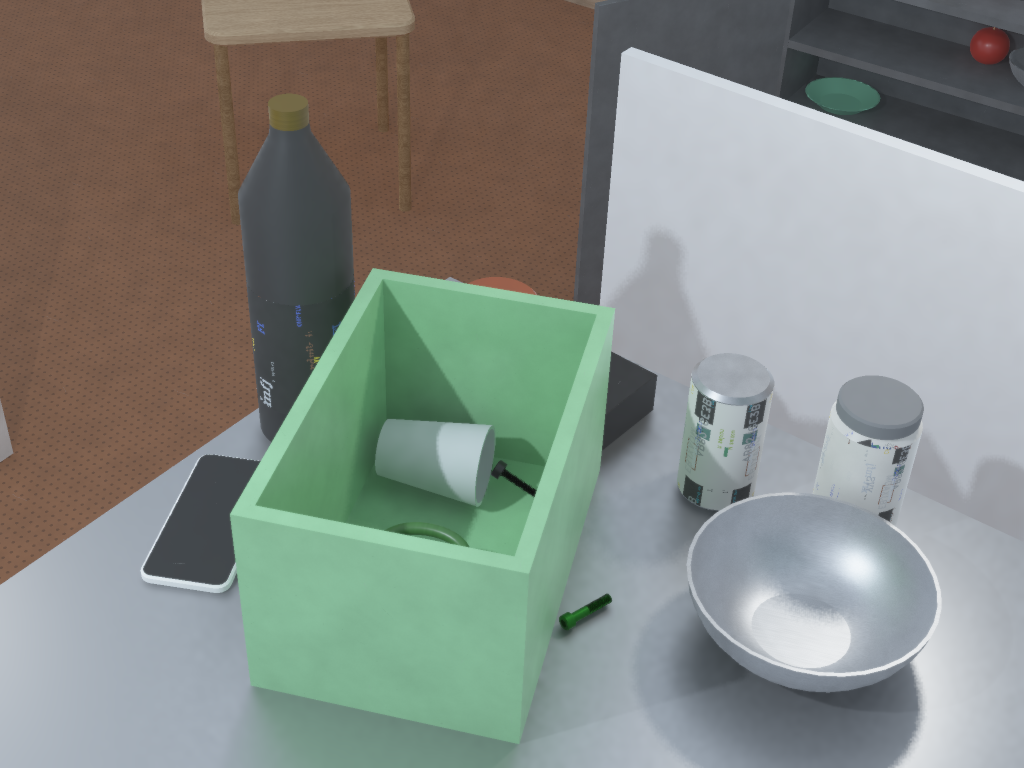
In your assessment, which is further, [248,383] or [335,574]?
[248,383]

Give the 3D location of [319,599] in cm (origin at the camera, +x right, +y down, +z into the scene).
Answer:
(-12.9, 14.5, 96.5)

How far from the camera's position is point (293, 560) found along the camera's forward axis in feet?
3.107

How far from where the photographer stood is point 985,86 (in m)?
2.580

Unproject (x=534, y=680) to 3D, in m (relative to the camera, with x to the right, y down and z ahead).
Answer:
(0.016, 0.213, 1.031)

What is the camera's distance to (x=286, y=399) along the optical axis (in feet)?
3.964

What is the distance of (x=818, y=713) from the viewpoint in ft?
3.402

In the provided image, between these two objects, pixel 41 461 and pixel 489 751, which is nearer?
pixel 489 751

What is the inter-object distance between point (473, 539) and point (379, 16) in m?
2.087

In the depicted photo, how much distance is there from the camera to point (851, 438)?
1.108 m

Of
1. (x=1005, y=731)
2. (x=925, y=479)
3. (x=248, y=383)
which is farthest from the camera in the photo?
(x=248, y=383)

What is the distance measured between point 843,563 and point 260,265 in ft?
1.691

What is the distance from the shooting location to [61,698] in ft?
3.363

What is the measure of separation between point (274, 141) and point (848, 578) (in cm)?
55.8

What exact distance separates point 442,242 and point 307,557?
2.293 metres

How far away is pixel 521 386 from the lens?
118.6 centimetres

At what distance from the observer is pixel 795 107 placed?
4.920 feet
